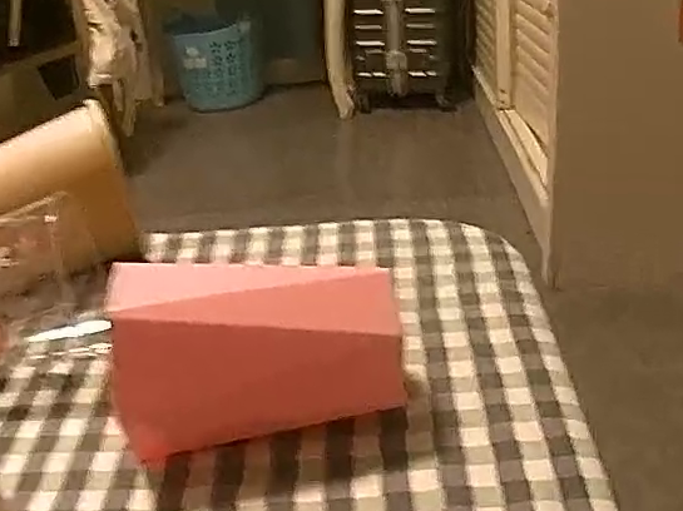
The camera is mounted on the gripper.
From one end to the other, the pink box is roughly 9 cm.
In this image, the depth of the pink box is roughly 24 cm.
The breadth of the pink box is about 6 cm.
